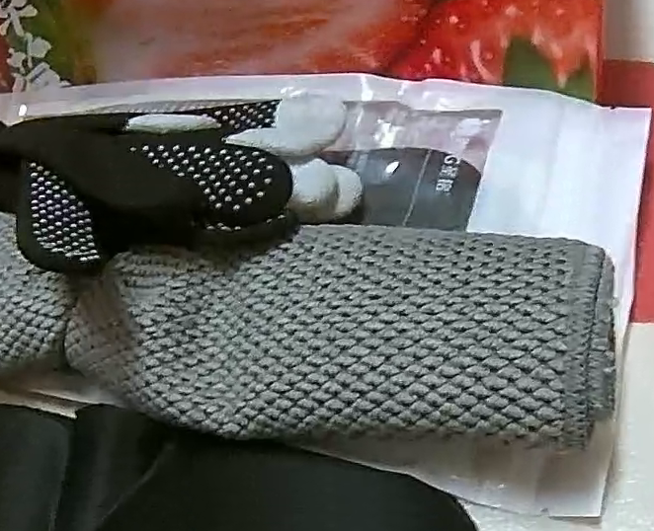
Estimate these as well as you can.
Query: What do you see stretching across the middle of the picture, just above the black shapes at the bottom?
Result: It is a folded or rolled grey cloth with a coarse knitted texture.
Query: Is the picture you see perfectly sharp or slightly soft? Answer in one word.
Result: Soft
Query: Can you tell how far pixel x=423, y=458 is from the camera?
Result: Roughly 18.0 cm.
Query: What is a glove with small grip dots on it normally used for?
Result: It is worn to protect the hand and give a better grip on things.
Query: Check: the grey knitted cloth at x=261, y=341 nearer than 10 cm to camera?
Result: No.
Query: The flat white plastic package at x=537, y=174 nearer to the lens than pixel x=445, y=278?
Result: No.
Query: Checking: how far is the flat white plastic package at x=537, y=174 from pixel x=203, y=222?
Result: Roughly 10.8 cm.
